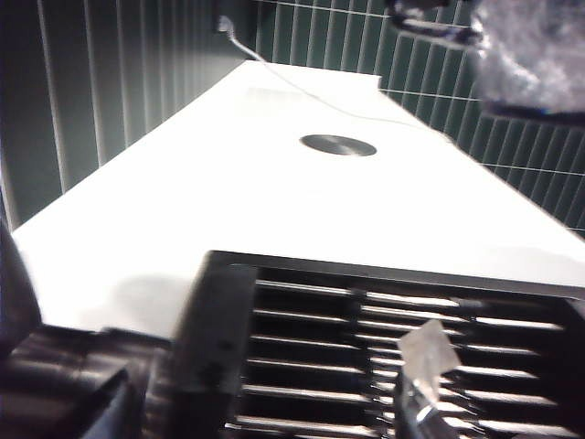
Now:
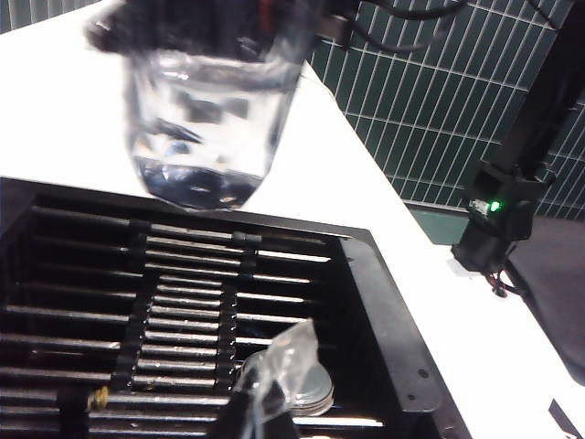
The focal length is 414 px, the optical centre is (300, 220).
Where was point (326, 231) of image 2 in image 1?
[547, 293]
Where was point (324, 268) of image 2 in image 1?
[552, 335]
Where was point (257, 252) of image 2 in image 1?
[476, 320]
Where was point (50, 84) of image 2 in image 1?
[214, 160]
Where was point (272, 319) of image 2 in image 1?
[507, 397]
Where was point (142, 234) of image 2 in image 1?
[356, 303]
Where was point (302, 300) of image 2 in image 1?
[530, 373]
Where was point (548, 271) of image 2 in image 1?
out of view
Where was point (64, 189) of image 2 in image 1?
[278, 261]
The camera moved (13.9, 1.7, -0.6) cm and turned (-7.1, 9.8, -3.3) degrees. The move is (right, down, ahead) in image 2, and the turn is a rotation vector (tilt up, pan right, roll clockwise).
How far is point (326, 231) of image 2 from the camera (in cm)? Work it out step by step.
Match in image 1: (547, 293)
Lens distortion: small
With the camera's turn undone = (547, 293) rotated by (7.1, -9.8, 3.3) degrees = (454, 248)
Parallax in x = 454 - 326 = 128 px
Pixels from centre = 454 - 300 = 154 px
Depth = (focal length · move right - pixels from centre · move ahead) / parallax = (414 · 13.9 - 154 · (-0.6)) / 128 = (5754.6 - (-92.4)) / 128 = 5847 / 128 = 45.7 cm
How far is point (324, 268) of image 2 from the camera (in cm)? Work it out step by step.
Match in image 1: (552, 335)
Lens distortion: small
With the camera's turn undone = (552, 335) rotated by (7.1, -9.8, 3.3) degrees = (454, 285)
Parallax in x = 454 - 324 = 130 px
Pixels from centre = 454 - 300 = 154 px
Depth = (focal length · move right - pixels from centre · move ahead) / parallax = (414 · 13.9 - 154 · (-0.6)) / 130 = (5754.6 - (-92.4)) / 130 = 5847 / 130 = 45.0 cm
